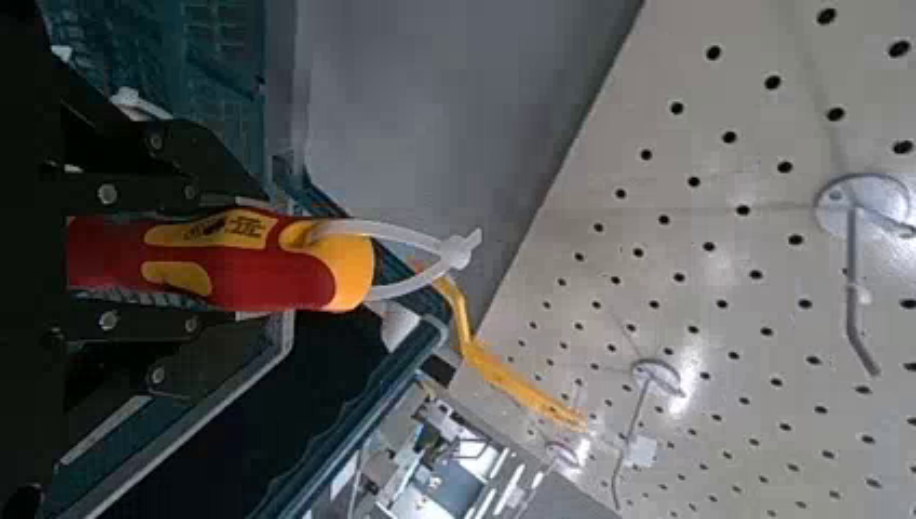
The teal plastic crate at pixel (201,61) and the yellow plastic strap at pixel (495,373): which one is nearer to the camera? The teal plastic crate.
